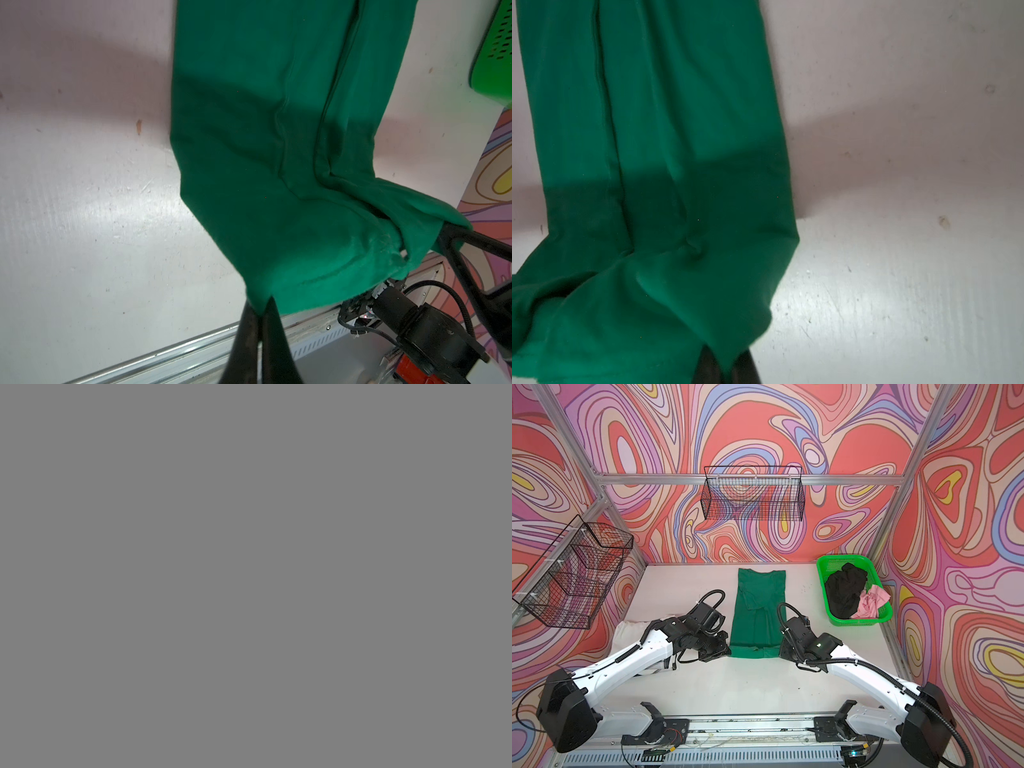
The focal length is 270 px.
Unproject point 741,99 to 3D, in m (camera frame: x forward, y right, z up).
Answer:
(0.185, -0.020, 0.060)

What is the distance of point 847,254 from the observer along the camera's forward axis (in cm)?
18.7

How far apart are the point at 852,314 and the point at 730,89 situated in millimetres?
165

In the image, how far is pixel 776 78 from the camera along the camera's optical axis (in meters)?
0.19

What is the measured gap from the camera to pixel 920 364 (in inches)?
7.23

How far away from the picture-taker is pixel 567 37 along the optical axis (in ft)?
0.69

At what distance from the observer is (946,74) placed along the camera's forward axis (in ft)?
0.56

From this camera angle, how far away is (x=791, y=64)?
18.5cm

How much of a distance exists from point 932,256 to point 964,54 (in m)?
0.11

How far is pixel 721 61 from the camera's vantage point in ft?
0.61

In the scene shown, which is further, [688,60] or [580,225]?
[580,225]

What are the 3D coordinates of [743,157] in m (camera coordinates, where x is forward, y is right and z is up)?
(0.187, -0.019, 0.022)

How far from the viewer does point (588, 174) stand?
216mm

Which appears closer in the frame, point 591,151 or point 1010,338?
point 1010,338

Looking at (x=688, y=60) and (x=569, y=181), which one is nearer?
(x=688, y=60)

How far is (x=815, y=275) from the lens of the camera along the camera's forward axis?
19.2 cm

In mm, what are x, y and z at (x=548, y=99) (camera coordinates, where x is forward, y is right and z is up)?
(217, -204, 81)

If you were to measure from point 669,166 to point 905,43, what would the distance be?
16.6 cm

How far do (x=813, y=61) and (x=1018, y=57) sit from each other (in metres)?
0.10

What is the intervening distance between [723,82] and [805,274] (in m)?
0.14

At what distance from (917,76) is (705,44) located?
13.5 cm
